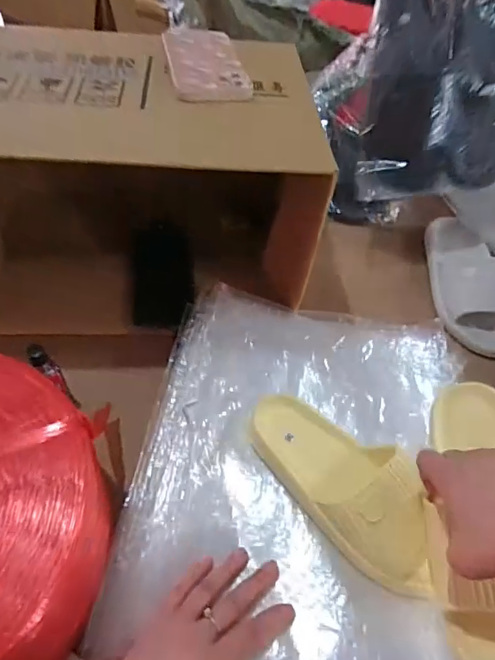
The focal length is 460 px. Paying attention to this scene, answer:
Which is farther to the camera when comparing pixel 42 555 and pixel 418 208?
pixel 418 208

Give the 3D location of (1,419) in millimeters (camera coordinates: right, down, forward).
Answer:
(-197, 71, 372)

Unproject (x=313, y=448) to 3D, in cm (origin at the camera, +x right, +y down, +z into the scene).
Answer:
(6.8, 12.2, 47.7)

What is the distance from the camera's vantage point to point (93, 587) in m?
0.376

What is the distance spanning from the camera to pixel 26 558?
12.18 inches

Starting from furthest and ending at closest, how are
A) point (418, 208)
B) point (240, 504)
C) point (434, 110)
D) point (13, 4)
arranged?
point (13, 4), point (418, 208), point (434, 110), point (240, 504)

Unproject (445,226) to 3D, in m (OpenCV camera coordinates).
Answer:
(0.321, -0.167, 0.752)

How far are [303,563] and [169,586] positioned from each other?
121 mm

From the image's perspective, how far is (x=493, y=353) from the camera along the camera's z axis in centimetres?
60.1

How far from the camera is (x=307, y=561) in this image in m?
0.425

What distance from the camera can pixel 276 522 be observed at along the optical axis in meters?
0.445

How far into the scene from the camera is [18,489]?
337mm

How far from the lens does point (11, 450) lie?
35.8 cm

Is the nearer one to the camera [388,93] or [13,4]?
[388,93]

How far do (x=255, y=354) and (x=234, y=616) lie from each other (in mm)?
265

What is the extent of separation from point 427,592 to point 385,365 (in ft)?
0.773

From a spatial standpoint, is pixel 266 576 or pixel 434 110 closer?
pixel 266 576

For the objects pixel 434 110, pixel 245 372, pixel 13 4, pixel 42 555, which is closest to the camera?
pixel 42 555

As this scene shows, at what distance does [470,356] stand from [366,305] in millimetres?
149

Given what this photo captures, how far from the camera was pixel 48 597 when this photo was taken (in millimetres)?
300

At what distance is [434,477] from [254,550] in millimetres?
180

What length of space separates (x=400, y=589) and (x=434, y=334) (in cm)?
28.7

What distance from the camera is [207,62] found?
51.8 cm
